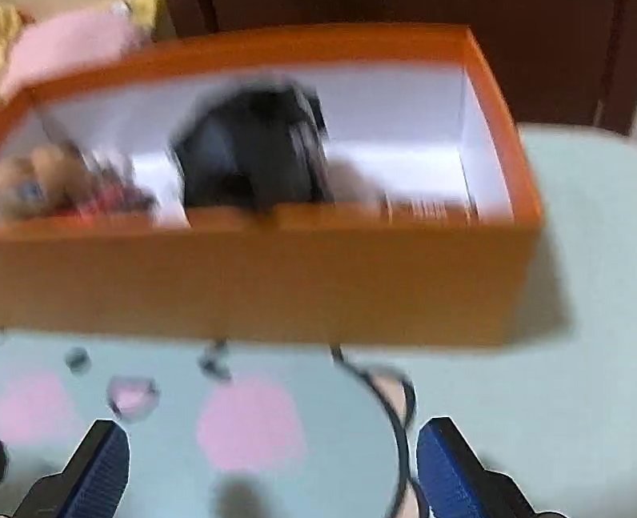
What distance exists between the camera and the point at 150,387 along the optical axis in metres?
0.171

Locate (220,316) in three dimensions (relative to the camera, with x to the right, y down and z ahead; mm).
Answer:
(-33, 19, 162)

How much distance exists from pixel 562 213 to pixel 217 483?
190 millimetres

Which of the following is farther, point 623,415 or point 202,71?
point 202,71

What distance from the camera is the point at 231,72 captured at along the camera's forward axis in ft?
0.740

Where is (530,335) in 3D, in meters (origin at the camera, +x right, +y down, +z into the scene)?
(0.080, 0.027, 0.172)

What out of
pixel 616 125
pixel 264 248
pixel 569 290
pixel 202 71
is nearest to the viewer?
pixel 264 248

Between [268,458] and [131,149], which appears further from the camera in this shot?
[131,149]

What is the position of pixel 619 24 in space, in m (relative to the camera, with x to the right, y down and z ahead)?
(0.480, -0.374, 0.608)

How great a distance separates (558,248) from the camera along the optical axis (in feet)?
0.657

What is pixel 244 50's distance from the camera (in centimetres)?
21.7

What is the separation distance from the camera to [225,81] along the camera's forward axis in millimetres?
229

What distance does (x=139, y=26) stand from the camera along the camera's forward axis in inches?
27.27

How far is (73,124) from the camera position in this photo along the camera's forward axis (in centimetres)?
24.9

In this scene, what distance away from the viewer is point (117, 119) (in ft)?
0.809

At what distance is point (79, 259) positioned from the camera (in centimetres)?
14.3

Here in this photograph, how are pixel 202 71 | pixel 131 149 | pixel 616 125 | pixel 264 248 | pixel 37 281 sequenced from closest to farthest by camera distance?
pixel 264 248 → pixel 37 281 → pixel 202 71 → pixel 131 149 → pixel 616 125

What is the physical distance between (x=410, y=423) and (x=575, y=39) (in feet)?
2.477

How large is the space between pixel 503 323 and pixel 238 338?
3.62 inches

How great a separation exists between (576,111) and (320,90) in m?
0.720

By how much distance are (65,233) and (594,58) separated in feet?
2.711

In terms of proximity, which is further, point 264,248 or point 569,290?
point 569,290

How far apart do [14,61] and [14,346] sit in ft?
2.221
